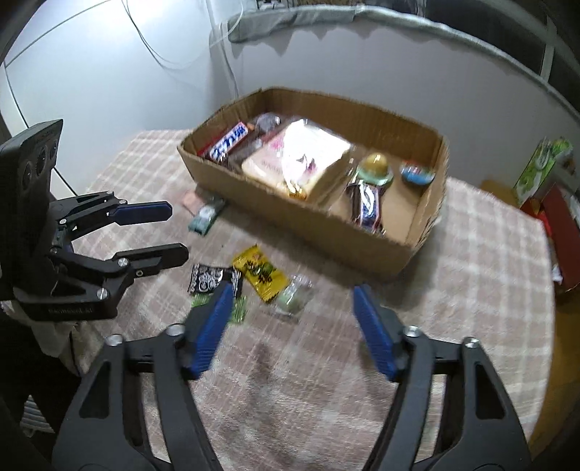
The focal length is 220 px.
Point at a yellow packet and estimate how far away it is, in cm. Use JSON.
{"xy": [264, 277], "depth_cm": 18.2}
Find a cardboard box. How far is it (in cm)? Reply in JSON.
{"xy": [323, 223], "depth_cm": 15.0}
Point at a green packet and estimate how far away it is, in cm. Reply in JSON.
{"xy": [240, 317], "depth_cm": 16.8}
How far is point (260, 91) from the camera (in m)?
0.28
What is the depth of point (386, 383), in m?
0.12
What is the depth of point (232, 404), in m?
0.13
